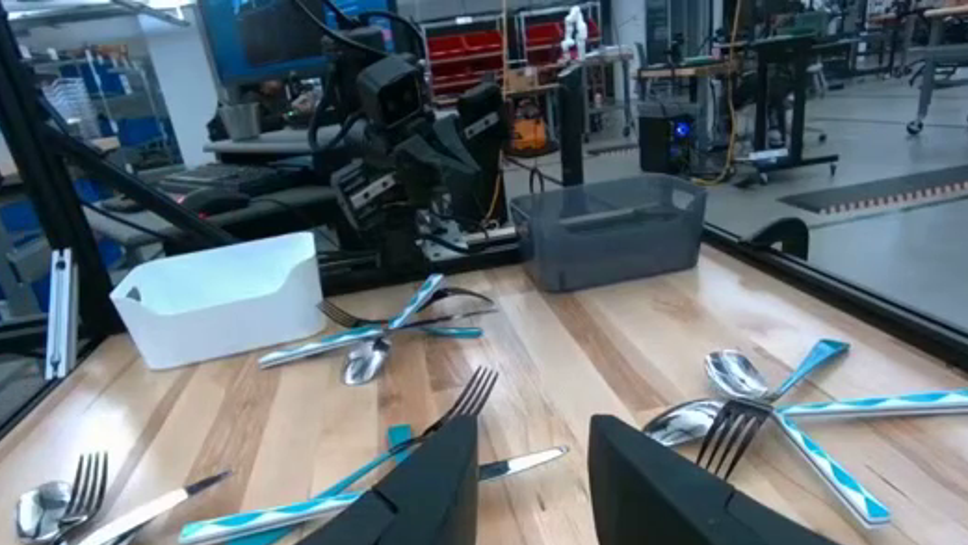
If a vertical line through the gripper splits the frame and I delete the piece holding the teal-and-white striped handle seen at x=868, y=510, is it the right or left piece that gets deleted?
Right.

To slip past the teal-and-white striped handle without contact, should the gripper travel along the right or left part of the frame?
Left.

